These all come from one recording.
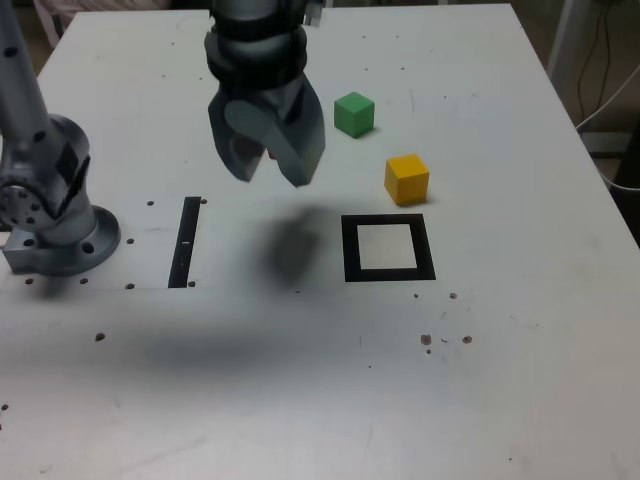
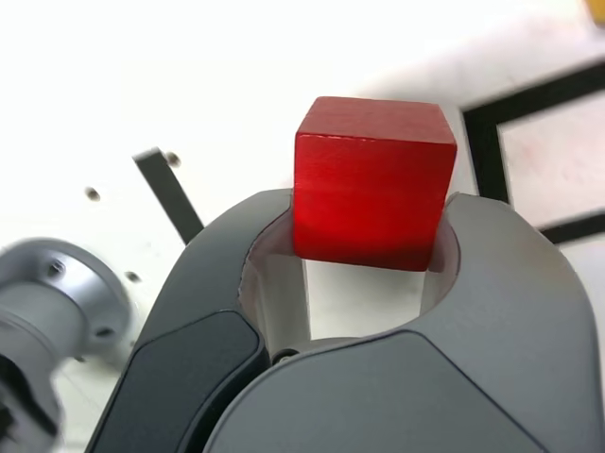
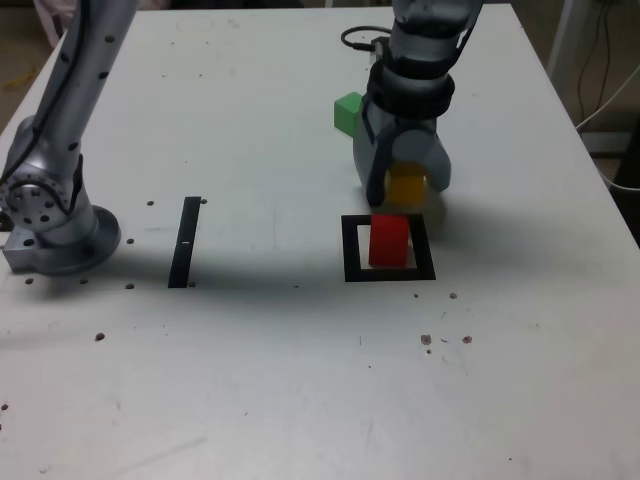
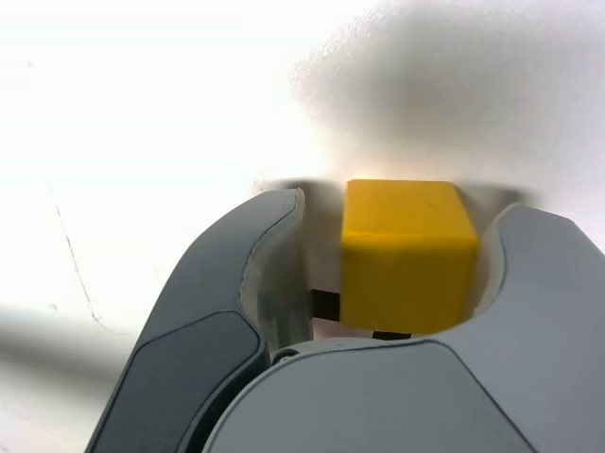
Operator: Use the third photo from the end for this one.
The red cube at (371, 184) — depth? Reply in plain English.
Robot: Seen from the camera, the red cube at (371, 184) lies at a depth of 0.095 m.
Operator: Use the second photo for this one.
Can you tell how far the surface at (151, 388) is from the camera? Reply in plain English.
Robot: The surface at (151, 388) has a depth from the camera of 0.063 m.
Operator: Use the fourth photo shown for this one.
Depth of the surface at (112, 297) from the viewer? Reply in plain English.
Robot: The surface at (112, 297) sits 0.202 m from the camera.
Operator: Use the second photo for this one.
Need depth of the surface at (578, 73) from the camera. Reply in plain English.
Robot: From the lens, the surface at (578, 73) is about 0.188 m away.
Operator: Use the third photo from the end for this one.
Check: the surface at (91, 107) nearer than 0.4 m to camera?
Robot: yes
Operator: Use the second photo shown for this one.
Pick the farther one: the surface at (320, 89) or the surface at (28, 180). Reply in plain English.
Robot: Checking the surface at (320, 89) against the surface at (28, 180), the farther from the camera turns out to be the surface at (28, 180).
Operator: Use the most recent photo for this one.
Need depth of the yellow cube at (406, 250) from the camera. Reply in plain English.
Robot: The z-distance from the camera to the yellow cube at (406, 250) is 0.104 m.
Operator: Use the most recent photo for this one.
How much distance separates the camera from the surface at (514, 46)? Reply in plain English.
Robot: The depth of the surface at (514, 46) is 0.112 m.
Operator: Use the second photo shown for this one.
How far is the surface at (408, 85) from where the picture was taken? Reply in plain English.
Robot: The range from the camera to the surface at (408, 85) is 0.197 m.
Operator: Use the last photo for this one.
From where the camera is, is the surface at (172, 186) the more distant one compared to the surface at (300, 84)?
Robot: yes
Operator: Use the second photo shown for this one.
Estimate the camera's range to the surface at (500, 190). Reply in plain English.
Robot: Along the camera's viewing axis, the surface at (500, 190) is 0.219 m out.
